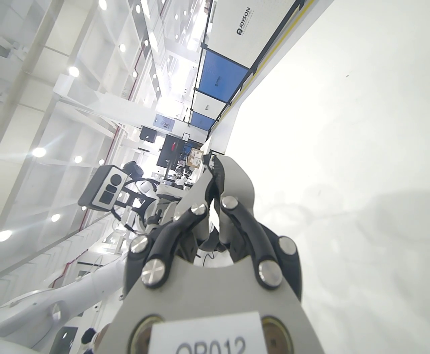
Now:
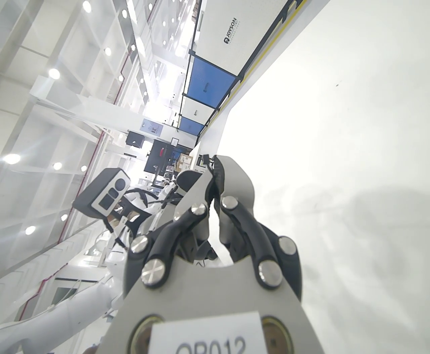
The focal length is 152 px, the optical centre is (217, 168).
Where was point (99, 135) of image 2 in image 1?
[115, 130]
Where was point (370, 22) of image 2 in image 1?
[385, 11]
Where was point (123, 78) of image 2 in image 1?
[136, 74]
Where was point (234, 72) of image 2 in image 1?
[247, 65]
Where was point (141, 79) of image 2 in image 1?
[154, 75]
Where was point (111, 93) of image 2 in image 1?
[125, 89]
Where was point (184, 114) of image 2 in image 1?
[195, 109]
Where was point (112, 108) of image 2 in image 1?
[126, 104]
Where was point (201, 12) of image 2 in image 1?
[214, 3]
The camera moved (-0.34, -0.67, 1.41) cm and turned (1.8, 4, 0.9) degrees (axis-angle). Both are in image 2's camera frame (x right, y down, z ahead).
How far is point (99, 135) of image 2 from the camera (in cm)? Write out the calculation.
Same point in image 1: (115, 130)
Lens distortion: small
Without the rotation = (115, 130) rotated by (-1.8, -4, -0.9) degrees = (99, 135)
Parallax in x = 99 − 99 = 0 px, too small to triangulate
Depth by eye ≈ 649.1 cm
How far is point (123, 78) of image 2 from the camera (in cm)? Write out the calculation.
Same point in image 1: (136, 74)
Lens distortion: small
Without the rotation = (136, 74) rotated by (-1.8, -4, -0.9) degrees = (122, 78)
Parallax in x = 122 − 123 = -1 px, too small to triangulate
Depth by eye ≈ 602.7 cm
